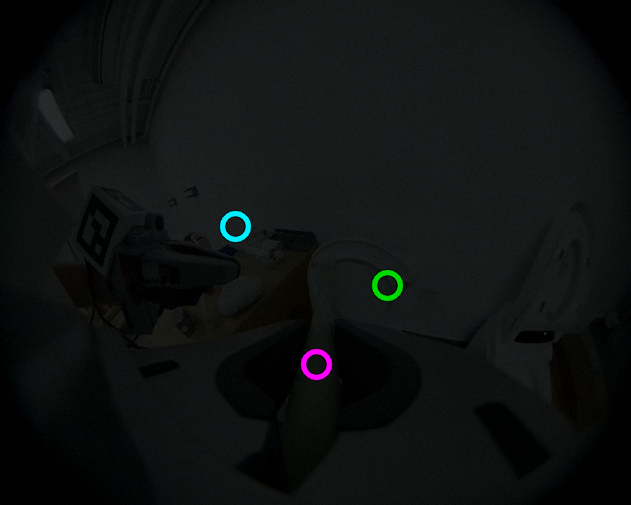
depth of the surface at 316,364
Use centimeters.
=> about 8.1 cm
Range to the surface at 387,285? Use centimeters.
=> about 41.6 cm
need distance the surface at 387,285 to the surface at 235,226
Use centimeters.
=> about 118.5 cm
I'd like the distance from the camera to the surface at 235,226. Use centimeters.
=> about 112.7 cm
